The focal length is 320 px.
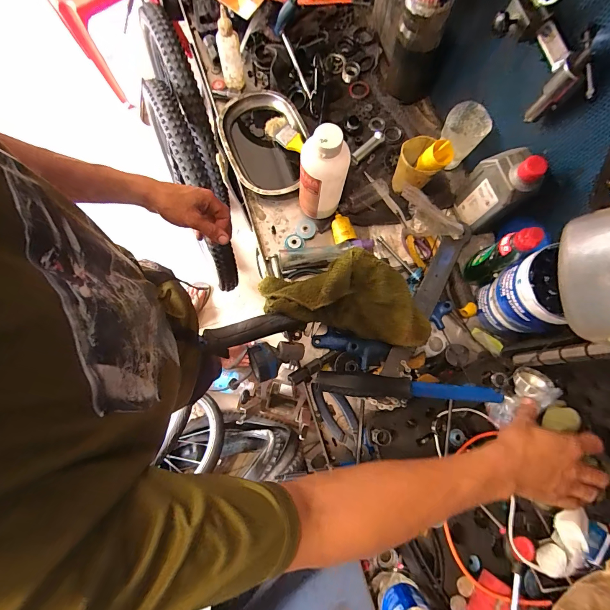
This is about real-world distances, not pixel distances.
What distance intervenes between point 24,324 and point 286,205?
482 mm

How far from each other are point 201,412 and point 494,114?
131.1cm

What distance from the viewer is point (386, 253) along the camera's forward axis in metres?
0.594

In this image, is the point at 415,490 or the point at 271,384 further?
the point at 271,384

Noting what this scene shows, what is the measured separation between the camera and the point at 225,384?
126.5 centimetres

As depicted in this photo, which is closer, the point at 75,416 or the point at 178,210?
the point at 75,416

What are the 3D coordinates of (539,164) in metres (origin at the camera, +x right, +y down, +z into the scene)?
(0.309, -0.185, 0.427)

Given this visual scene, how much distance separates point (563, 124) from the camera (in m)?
0.429

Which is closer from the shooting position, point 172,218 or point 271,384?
point 172,218

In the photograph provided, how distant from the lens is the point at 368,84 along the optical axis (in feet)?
2.148

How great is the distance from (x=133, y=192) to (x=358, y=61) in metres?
0.550

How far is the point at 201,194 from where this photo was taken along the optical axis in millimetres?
486

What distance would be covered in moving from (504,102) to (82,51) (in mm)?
1775

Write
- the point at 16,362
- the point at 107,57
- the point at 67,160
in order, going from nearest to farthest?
the point at 16,362, the point at 67,160, the point at 107,57

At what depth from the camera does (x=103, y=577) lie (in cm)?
17.3

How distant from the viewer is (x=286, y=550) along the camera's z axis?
0.270m

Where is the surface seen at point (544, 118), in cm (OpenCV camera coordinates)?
(32.7, -25.4, 44.1)

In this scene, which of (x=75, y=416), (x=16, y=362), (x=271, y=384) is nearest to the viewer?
(x=16, y=362)

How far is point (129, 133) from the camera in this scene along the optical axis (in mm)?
1626

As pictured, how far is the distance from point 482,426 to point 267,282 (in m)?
0.419

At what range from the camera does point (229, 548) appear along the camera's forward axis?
0.772 ft

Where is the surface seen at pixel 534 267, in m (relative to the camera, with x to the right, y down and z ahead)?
(0.322, -0.053, 0.453)

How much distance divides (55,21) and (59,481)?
6.434ft
